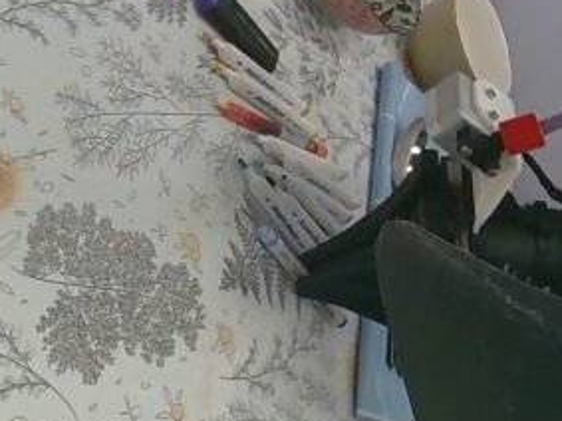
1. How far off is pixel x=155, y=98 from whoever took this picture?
18.0 inches
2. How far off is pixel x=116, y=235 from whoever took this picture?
16.2 inches
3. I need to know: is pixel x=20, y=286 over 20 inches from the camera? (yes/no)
No
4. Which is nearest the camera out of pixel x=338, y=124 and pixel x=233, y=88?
Pixel x=233, y=88
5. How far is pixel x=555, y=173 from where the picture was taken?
37.1 inches
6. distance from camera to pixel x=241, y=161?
20.2 inches
